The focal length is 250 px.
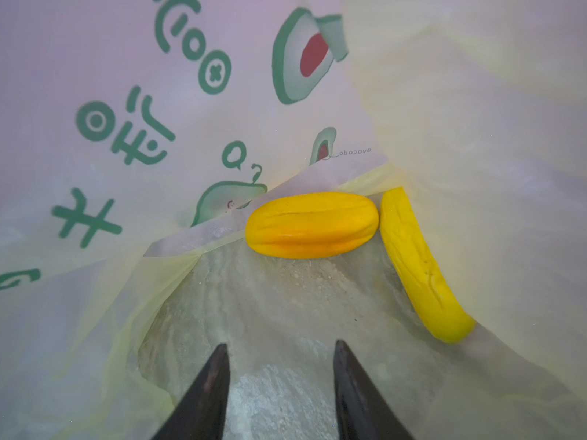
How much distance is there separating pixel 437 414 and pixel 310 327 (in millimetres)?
100

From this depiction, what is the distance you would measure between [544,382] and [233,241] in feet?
0.869

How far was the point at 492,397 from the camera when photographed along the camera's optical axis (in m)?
0.179

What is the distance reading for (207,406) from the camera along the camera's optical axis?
6.7 centimetres

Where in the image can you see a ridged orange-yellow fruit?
(310, 224)

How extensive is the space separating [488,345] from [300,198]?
18.0 centimetres

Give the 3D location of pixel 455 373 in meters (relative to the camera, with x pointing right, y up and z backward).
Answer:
(0.116, -0.103, -0.188)

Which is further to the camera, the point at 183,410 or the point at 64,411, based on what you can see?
the point at 64,411

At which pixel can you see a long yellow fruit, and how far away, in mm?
[421, 267], 184 mm

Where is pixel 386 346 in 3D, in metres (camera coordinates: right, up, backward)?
(0.073, -0.093, -0.202)

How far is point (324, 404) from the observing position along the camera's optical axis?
7.45 inches

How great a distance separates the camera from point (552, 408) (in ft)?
0.565

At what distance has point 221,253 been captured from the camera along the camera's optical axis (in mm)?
266

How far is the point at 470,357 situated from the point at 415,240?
0.088 meters

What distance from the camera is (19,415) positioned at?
21.6 cm

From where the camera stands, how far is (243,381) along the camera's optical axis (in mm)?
204

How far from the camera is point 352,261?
0.239 metres

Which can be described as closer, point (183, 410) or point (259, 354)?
point (183, 410)
